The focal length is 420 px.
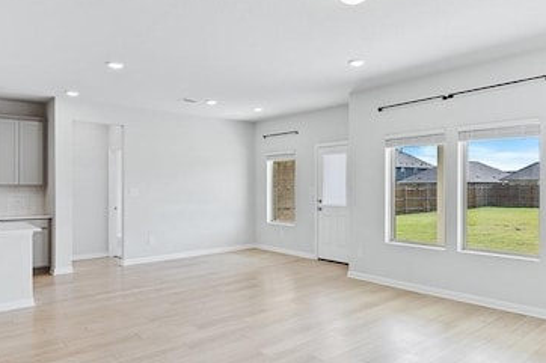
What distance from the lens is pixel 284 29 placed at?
3.58 meters

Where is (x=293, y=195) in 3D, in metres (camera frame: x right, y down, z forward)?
(0.43, 0.27, 8.12)

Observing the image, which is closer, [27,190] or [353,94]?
[353,94]

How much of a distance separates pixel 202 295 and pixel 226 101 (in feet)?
10.2

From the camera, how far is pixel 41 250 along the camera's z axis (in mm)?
6738

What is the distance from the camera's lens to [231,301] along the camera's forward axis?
4.81 metres

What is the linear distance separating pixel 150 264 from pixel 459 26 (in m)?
5.97

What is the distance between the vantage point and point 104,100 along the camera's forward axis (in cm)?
674

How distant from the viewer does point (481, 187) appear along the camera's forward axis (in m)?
4.51

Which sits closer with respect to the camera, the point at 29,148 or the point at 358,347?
the point at 358,347

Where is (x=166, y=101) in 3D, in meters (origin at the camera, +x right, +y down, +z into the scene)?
(-1.66, -1.27, 6.83)

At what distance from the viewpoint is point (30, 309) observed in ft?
15.6

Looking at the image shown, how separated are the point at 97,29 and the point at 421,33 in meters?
2.80

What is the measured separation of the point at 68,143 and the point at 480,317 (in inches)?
244

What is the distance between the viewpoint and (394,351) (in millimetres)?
3218

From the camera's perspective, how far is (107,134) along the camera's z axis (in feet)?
27.5

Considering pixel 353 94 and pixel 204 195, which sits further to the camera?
pixel 204 195

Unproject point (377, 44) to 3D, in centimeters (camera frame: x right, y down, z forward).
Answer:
(101, -130, 390)

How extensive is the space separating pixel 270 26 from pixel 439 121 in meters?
2.44

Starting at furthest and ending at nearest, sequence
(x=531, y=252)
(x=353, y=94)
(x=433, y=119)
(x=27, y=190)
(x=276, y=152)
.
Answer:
(x=276, y=152) > (x=27, y=190) > (x=353, y=94) > (x=433, y=119) > (x=531, y=252)

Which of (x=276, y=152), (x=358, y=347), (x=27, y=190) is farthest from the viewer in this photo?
(x=276, y=152)

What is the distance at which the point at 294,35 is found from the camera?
372cm

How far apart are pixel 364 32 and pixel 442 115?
1749 mm
